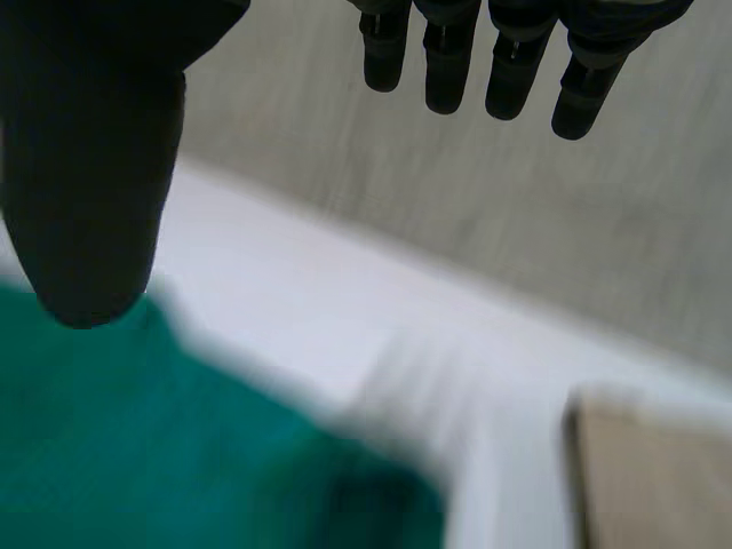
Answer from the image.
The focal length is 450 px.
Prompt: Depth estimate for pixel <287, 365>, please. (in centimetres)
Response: Around 38.7 cm.

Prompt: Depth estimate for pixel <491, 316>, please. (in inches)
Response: That's 21.9 in.

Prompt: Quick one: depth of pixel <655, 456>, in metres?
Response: Roughly 0.304 m from the viewpoint.

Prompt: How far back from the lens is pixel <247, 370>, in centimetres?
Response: Roughly 36.7 cm from the viewpoint.

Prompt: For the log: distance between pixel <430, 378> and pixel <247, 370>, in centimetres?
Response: It's about 16.5 cm.

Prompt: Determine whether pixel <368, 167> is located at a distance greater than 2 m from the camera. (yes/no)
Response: No.

